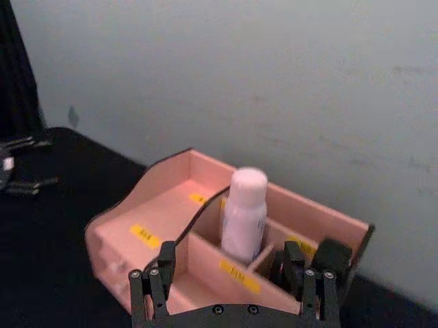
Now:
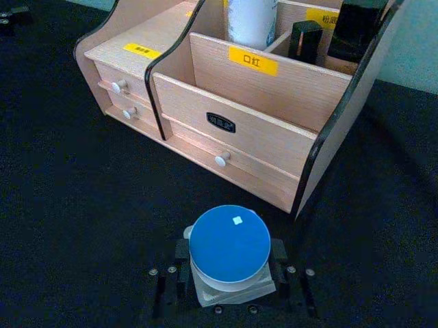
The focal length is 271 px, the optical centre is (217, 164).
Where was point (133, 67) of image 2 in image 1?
[134, 254]
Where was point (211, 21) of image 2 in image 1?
[208, 223]
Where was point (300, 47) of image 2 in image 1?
[281, 274]
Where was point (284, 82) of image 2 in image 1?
[265, 301]
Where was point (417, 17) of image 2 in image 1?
[381, 230]
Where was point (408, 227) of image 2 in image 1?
out of view
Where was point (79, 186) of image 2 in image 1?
out of view
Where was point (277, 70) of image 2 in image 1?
[260, 290]
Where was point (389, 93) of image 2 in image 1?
[365, 292]
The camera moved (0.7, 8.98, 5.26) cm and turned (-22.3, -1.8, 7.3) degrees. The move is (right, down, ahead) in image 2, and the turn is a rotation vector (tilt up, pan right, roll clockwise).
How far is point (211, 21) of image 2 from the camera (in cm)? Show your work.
Same point in image 1: (208, 223)
Lens distortion: small
With the camera's turn undone = (208, 223) rotated by (22.3, 1.8, -7.3) degrees = (217, 117)
Shift in y = 117 - 21 = 96 px
Pixels from centre = 117 - 164 = -47 px
Depth = (focal length * move down - pixels from centre * move ahead) / shift = (271 * 8.98 - (-47) * 5.26) / 96 = (2433.58 - (-247.22)) / 96 = 2680.8 / 96 = 27.9 cm
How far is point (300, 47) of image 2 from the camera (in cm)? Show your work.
Same point in image 1: (281, 274)
Lens distortion: small
With the camera's turn undone = (281, 274) rotated by (22.3, 1.8, -7.3) degrees = (292, 155)
Shift in y = 155 - 47 = 108 px
Pixels from centre = 155 - 164 = -9 px
Depth = (focal length * move down - pixels from centre * move ahead) / shift = (271 * 8.98 - (-9) * 5.26) / 108 = (2433.58 - (-47.34)) / 108 = 2480.92 / 108 = 23.0 cm
